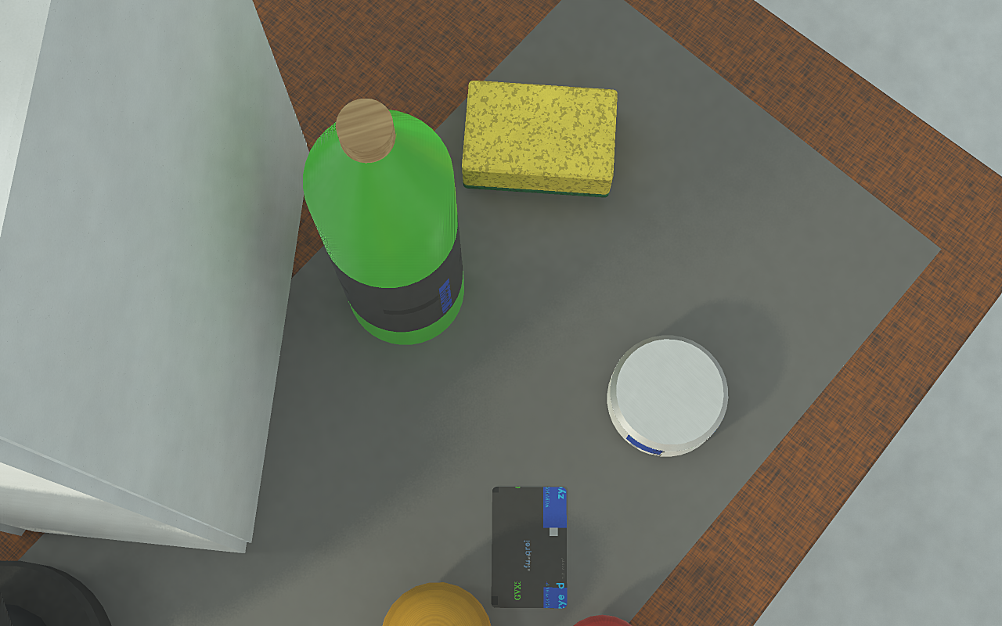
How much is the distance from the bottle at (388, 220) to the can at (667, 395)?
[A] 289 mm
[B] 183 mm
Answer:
[A] 289 mm
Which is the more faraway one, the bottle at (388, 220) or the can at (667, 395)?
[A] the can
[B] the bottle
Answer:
[A] the can
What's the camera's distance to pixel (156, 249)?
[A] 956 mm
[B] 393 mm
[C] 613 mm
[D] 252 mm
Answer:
[C] 613 mm
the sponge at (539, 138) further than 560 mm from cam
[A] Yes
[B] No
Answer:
[A] Yes
